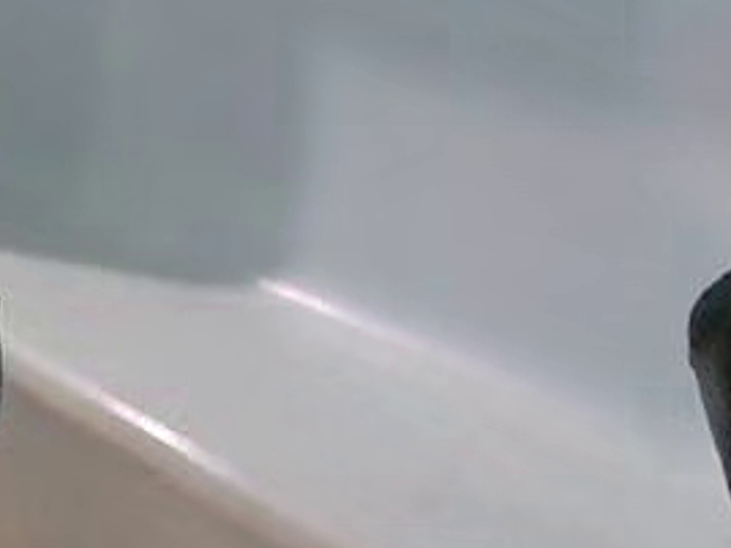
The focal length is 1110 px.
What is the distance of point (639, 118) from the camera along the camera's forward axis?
209mm

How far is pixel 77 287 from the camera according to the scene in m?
0.261

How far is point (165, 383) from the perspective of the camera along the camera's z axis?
22.5cm

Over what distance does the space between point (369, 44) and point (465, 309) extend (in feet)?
0.204

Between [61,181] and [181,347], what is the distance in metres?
0.085

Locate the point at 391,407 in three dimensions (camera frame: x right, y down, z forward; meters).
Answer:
(0.004, 0.027, 0.225)

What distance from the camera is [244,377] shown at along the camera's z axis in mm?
230

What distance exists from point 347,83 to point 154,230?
0.224 ft

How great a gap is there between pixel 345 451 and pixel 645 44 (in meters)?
0.094

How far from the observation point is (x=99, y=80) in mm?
292

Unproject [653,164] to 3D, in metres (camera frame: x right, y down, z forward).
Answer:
(0.053, -0.020, 0.209)

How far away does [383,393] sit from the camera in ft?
0.752

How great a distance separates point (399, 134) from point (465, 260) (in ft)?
0.103

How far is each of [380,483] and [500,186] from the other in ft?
0.228

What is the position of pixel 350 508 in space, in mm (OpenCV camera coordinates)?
(-3, 41, 193)

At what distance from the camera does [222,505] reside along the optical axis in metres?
0.199

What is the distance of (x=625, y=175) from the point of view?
213 millimetres

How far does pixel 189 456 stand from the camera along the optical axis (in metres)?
0.205
